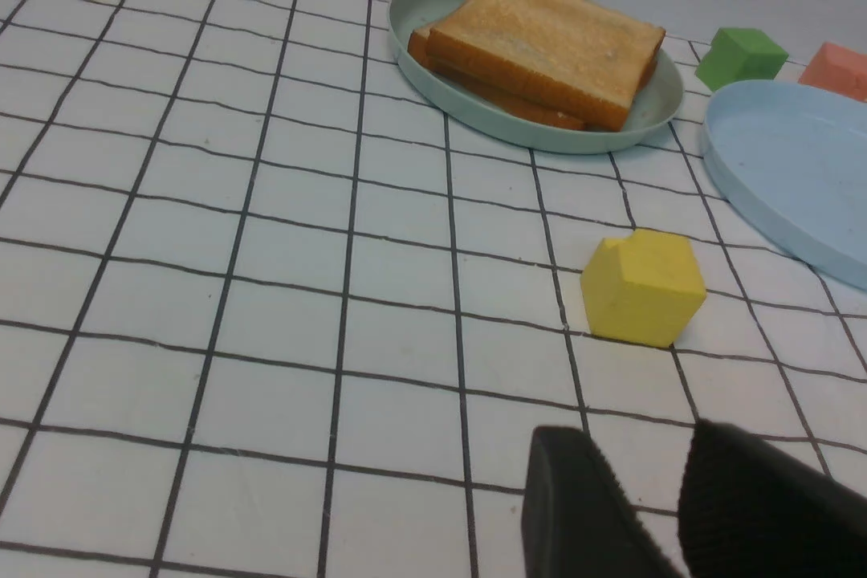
Grasp planning: width of the yellow block? Give it in mm. A rough figure will do. Write numbers in words.
Answer: fifty-three millimetres
